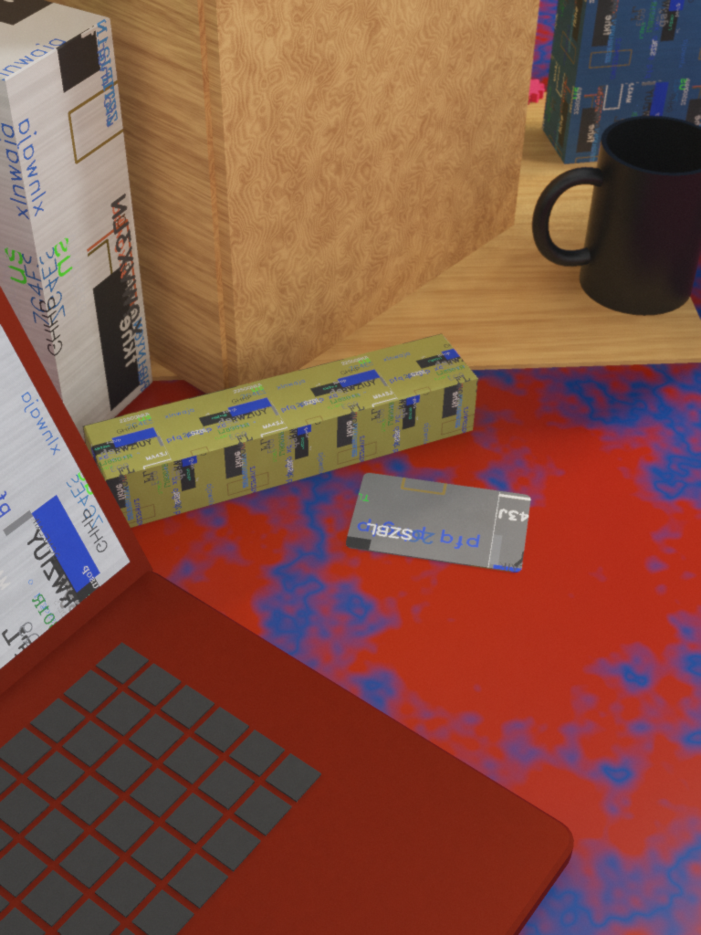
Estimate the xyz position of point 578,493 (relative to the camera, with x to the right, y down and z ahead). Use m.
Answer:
(0.116, 0.013, 0.660)

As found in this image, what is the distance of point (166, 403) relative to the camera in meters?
0.708

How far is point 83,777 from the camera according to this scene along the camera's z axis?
518 millimetres

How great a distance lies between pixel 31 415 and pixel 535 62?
2.026 ft

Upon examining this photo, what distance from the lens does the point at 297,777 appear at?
20.41 inches

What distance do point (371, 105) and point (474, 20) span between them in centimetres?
8.6

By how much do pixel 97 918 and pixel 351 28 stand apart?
0.416m

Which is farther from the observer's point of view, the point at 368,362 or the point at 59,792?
the point at 368,362

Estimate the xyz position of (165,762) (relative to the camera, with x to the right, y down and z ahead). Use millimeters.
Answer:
(-75, 119, 523)

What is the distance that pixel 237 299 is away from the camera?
65.5cm

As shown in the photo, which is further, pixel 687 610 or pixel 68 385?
pixel 68 385

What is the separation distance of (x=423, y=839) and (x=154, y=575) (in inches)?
7.12

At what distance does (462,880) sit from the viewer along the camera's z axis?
487 millimetres

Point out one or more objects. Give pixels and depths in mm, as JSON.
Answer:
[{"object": "box", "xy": [282, 428], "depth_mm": 638}]

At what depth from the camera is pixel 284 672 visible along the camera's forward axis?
558 millimetres

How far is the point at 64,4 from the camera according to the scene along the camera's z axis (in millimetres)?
616

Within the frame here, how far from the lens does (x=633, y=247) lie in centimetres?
73.9

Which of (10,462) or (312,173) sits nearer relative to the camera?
(10,462)
